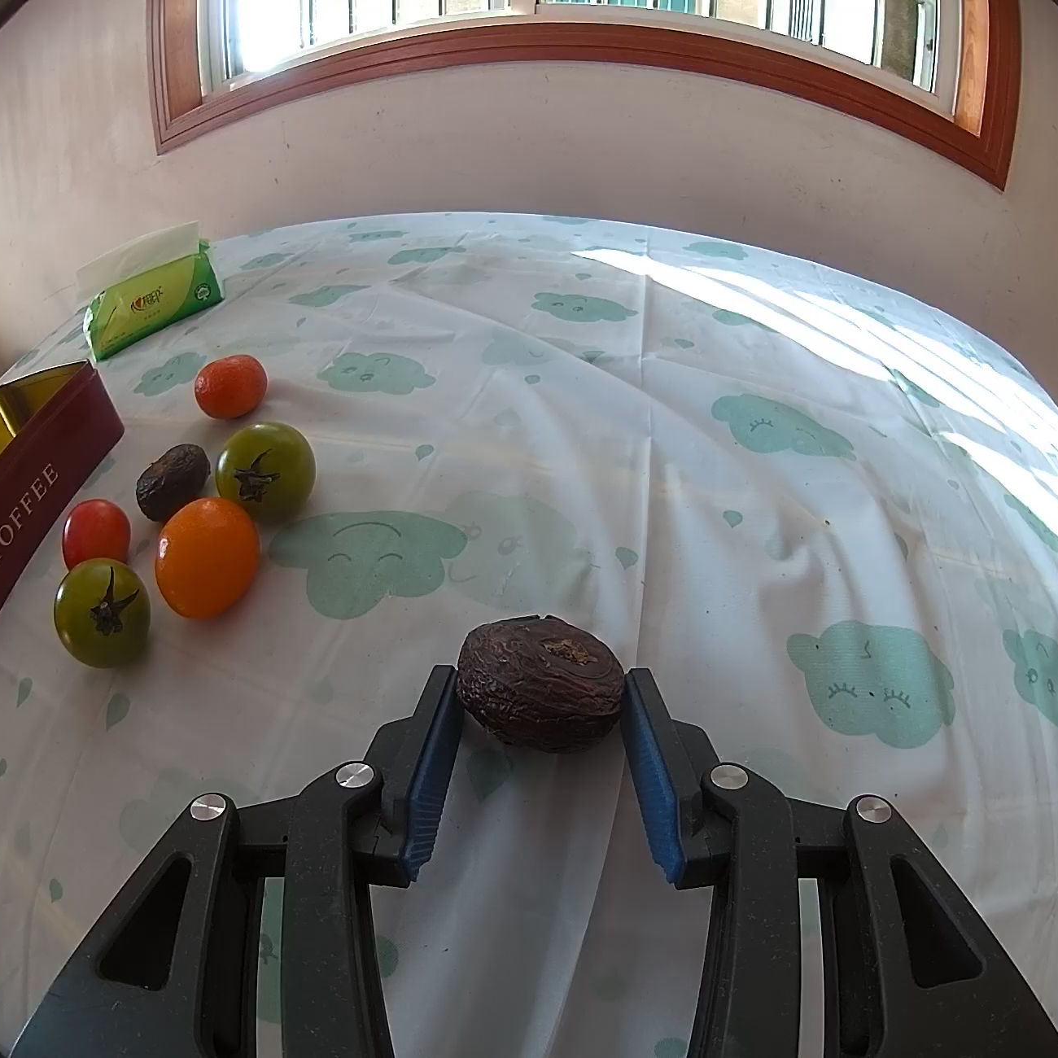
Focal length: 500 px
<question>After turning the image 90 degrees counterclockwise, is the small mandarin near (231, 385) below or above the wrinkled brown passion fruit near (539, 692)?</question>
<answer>below</answer>
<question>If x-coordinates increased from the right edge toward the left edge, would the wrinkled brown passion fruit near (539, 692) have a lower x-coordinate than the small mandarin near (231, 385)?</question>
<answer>yes</answer>
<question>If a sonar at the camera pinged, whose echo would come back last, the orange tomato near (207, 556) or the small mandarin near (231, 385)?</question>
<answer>the small mandarin</answer>
